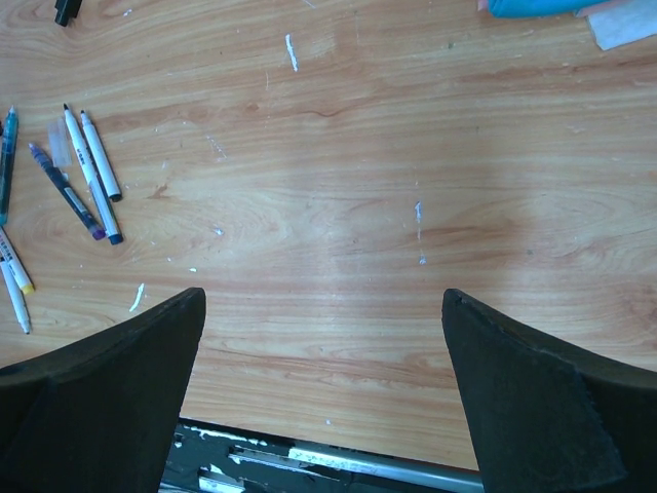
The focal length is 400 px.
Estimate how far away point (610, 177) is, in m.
0.22
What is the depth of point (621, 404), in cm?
6.0
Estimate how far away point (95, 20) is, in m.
0.34
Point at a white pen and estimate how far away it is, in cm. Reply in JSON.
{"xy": [87, 166], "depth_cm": 35.3}
